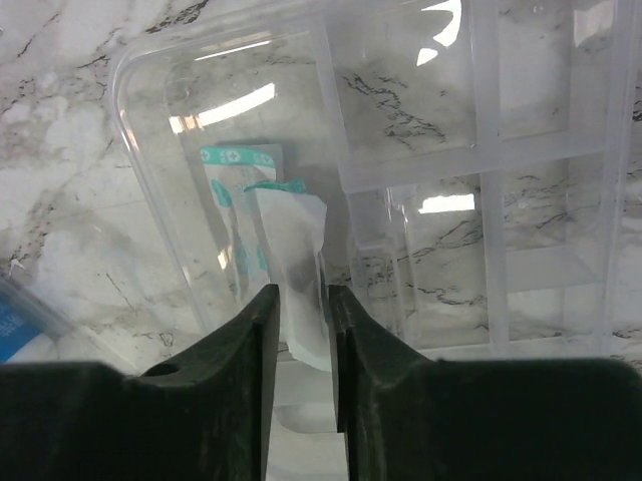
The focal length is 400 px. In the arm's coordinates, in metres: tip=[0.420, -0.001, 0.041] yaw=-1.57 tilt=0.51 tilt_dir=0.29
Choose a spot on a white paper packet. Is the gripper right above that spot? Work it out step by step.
White paper packet: at (296, 291)
Going straight down, the gripper lands at: (306, 286)
Gap right in the image ≈ -0.004 m
Gap up in the image ≈ -0.002 m
Image right, in the arm's axes = (cos(yaw), sin(yaw)) = (cos(-1.57), sin(-1.57)) = (0.001, -1.000)
Image up, in the arm's axes = (-sin(yaw), cos(yaw)) = (1.000, 0.001)
Move = gap right × image right + gap up × image up = -0.004 × (0.001, -1.000) + (-0.002) × (1.000, 0.001) = (-0.002, 0.004) m
Target = tip + move = (0.420, -0.001) + (-0.002, 0.004) = (0.418, 0.003) m
Length of the move = √((-0.002)² + 0.004²) = 0.004 m
Lined up (within 0.02 m)? 0.004 < 0.02, so yes
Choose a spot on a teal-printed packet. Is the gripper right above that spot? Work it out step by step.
Teal-printed packet: at (236, 170)
Going straight down, the gripper lands at: (306, 286)
Gap right in the image ≈ -0.026 m
Gap up in the image ≈ 0.043 m
Image right, in the arm's axes = (cos(yaw), sin(yaw)) = (cos(-1.57), sin(-1.57)) = (0.001, -1.000)
Image up, in the arm's axes = (-sin(yaw), cos(yaw)) = (1.000, 0.001)
Move = gap right × image right + gap up × image up = -0.026 × (0.001, -1.000) + 0.043 × (1.000, 0.001) = (0.043, 0.026) m
Target = tip + move = (0.420, -0.001) + (0.043, 0.026) = (0.463, 0.025) m
Length of the move = √(0.043² + 0.026²) = 0.050 m
Lined up (within 0.02 m)? 0.050 ≥ 0.02, so no
